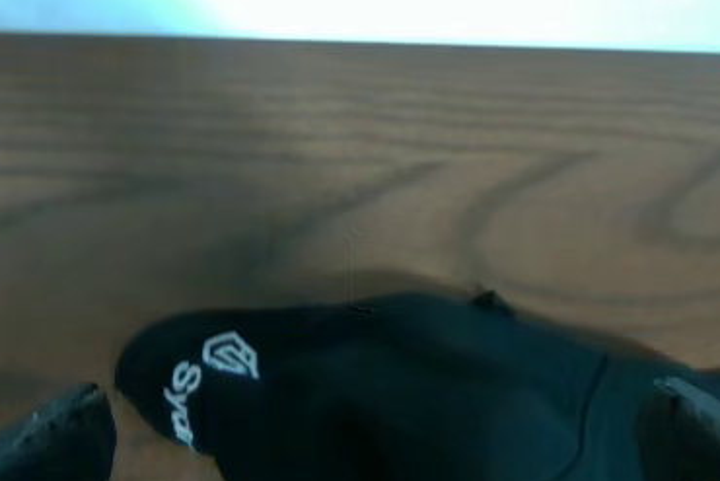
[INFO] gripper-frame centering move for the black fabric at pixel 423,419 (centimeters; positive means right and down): (1, 7)
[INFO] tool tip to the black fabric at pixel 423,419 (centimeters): 10
